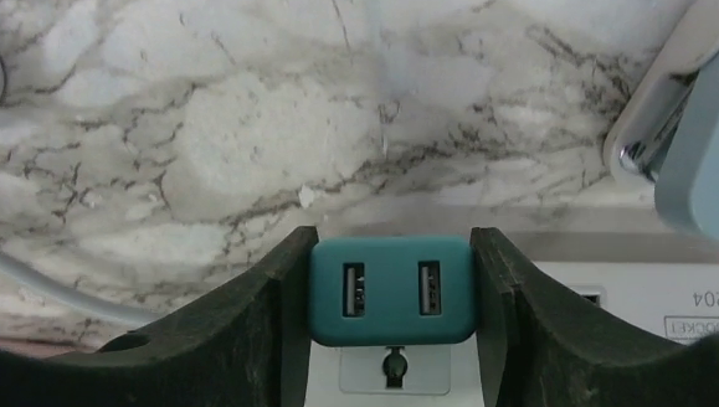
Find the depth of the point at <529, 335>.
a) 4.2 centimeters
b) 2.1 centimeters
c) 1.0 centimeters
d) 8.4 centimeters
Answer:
d
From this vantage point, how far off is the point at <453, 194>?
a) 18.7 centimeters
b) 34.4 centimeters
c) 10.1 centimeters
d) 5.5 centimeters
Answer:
a
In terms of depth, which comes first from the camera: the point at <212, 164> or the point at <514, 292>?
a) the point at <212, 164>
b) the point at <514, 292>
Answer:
b
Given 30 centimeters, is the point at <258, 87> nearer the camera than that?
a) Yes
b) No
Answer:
a
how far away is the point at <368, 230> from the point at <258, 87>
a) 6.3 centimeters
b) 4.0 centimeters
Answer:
a
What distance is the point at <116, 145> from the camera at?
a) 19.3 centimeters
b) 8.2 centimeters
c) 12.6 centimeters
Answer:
a
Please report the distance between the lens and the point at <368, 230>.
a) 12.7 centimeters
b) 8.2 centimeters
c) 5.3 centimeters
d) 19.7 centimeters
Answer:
d
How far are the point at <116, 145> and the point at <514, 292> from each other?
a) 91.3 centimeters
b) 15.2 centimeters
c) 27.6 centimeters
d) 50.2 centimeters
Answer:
b
